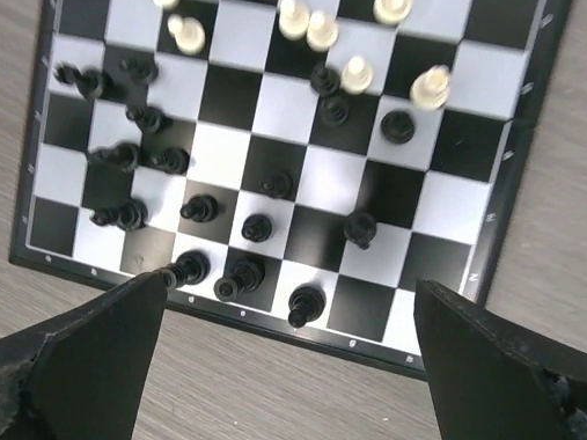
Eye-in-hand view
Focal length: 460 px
> Viewed in portrait after an anticlockwise quarter-turn, does the white pawn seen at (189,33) lie toward the top or bottom?
bottom
> If I widen the canvas only on the side where the white pawn lies relative to the gripper, do I extend the left or right edge?
left
> If a marble started at the board seen at (486,19) and rolled straight toward the right edge of the photo, would it cross the photo's centre line?
no
